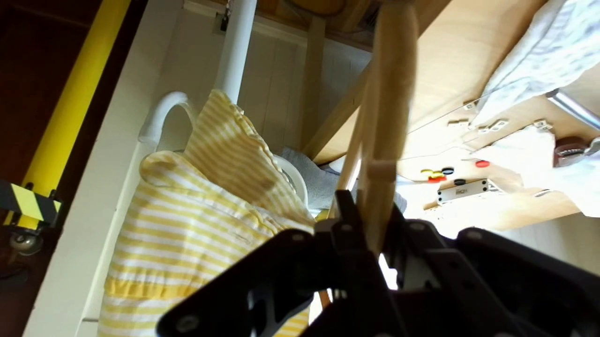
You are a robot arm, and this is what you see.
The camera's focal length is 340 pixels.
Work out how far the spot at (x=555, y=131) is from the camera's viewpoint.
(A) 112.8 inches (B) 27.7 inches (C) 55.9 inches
B
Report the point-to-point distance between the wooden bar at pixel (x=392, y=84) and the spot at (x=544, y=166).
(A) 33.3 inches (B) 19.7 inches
A
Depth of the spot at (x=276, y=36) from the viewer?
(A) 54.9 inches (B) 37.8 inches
A
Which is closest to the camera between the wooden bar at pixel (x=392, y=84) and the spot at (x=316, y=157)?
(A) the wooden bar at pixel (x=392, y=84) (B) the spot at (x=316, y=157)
A
